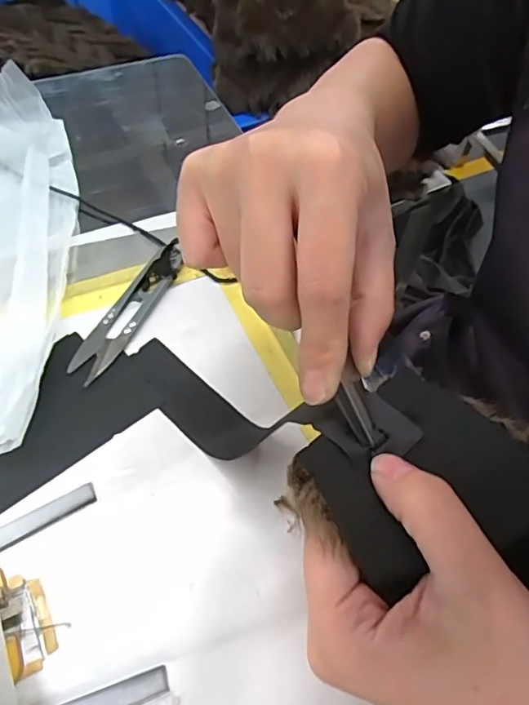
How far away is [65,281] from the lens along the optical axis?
32.8cm

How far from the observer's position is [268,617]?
23.8 cm

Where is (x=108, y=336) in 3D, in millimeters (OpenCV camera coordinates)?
(-90, -9, 313)

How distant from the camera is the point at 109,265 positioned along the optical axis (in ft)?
1.137

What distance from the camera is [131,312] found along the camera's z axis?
0.324 meters

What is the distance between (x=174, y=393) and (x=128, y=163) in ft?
0.660

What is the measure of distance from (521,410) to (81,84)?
422mm

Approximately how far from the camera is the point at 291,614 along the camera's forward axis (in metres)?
0.238

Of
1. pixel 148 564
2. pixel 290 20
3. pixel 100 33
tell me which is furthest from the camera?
pixel 100 33

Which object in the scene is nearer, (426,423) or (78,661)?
(426,423)

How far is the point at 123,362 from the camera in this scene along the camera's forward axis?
12.08 inches

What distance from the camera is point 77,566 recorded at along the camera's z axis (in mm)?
245

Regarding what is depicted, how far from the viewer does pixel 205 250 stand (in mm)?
208

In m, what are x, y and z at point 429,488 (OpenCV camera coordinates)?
(0.052, 0.043, 0.170)

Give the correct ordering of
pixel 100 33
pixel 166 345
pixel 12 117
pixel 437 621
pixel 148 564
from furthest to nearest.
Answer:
pixel 100 33 → pixel 12 117 → pixel 166 345 → pixel 148 564 → pixel 437 621

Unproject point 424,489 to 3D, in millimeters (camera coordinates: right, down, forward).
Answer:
(51, 43, 170)

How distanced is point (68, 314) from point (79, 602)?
0.525 feet

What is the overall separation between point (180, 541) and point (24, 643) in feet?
0.245

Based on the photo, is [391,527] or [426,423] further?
[426,423]

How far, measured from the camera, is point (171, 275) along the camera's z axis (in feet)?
1.098

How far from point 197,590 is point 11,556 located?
85mm

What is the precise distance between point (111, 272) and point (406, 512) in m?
0.243

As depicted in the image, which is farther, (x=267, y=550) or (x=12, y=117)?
(x=12, y=117)
